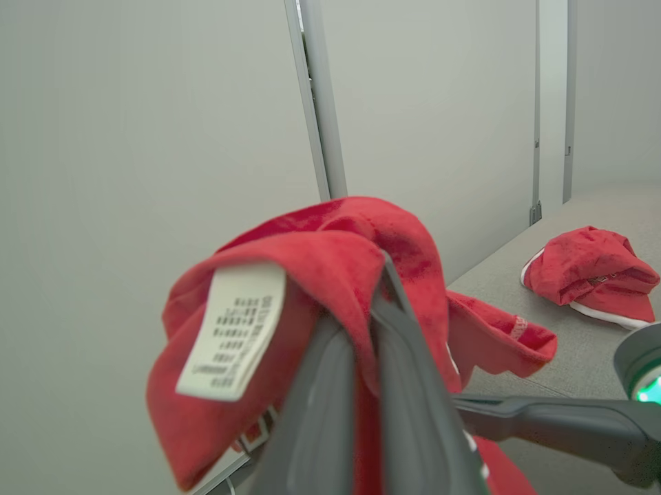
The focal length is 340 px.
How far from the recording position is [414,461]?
0.151 ft

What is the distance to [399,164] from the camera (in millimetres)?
843

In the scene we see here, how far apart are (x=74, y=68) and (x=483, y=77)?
1.04 meters

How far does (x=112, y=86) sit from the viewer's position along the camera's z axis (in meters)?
0.47

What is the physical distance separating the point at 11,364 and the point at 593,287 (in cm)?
75.1

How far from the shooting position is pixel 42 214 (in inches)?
17.96

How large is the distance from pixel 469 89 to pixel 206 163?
829 mm

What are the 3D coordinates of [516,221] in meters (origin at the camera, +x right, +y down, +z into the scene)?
(0.789, -0.113, 1.339)

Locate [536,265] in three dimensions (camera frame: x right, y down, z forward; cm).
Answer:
(31.3, 2.8, 47.6)

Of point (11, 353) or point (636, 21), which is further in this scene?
point (636, 21)

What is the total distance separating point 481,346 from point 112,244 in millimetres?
518

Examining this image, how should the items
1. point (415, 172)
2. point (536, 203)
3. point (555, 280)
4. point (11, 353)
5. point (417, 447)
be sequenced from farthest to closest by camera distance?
point (536, 203), point (415, 172), point (11, 353), point (555, 280), point (417, 447)

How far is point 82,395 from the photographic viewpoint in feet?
1.69

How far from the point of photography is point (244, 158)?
605 mm

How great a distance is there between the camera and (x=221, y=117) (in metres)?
0.57

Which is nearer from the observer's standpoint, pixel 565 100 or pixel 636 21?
pixel 636 21

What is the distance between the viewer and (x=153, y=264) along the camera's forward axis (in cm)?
54.6

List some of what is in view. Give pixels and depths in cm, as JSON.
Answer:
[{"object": "clothing", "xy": [319, 274], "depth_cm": 7.6}]
